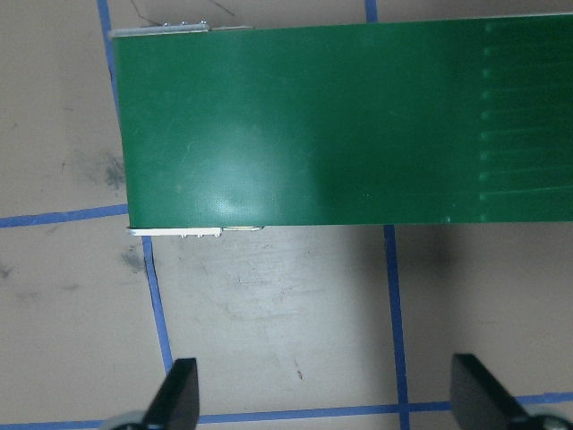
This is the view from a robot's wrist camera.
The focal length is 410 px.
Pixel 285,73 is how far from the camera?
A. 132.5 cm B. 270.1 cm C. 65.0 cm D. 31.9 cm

D

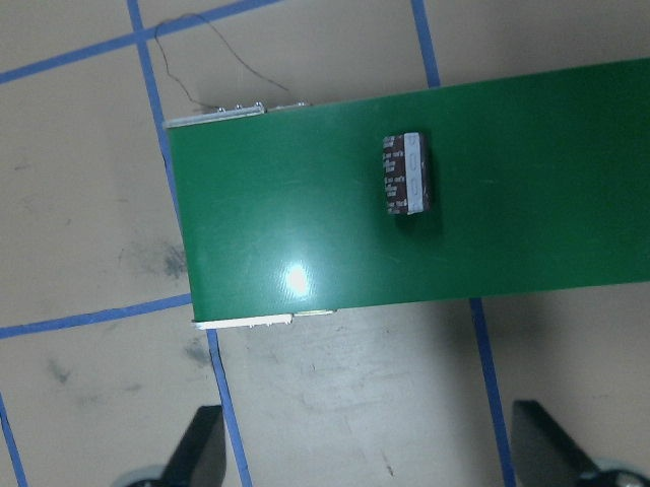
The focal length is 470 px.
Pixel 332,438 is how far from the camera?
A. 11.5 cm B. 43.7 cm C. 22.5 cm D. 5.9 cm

B

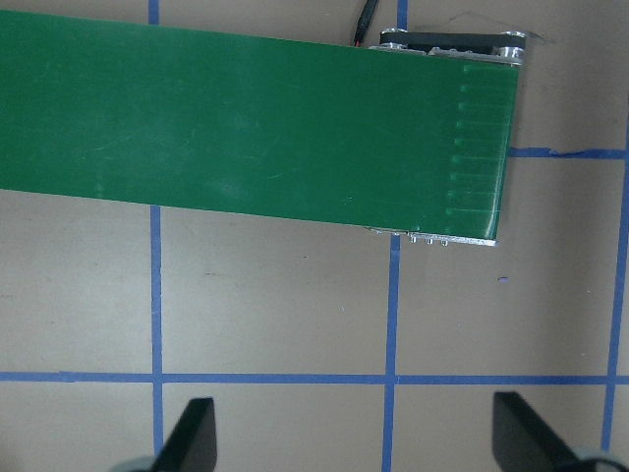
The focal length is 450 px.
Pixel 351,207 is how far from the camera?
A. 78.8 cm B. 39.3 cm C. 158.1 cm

B

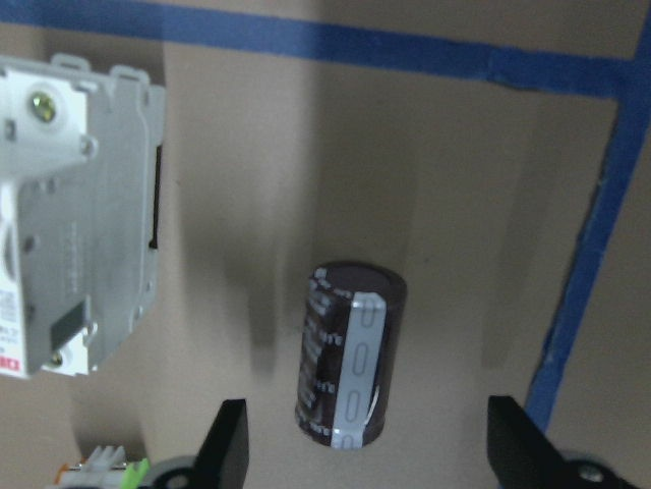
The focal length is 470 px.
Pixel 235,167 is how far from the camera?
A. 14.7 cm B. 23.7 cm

A

